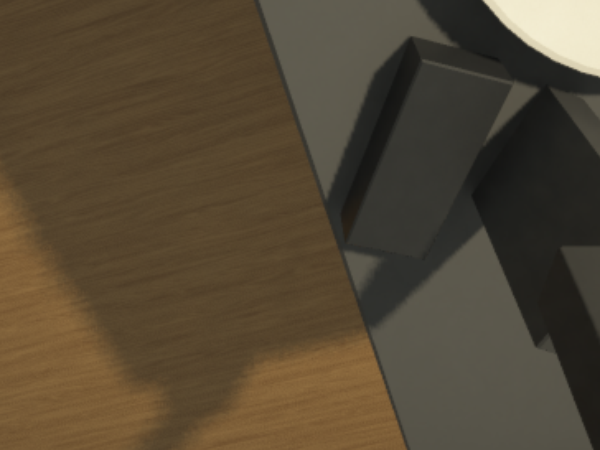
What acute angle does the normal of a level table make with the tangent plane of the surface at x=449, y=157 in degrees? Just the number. 90
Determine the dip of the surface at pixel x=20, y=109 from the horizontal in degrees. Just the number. 0
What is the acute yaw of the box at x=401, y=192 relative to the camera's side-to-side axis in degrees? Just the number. 74
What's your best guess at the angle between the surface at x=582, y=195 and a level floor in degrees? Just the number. 90
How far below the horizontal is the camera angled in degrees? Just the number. 53
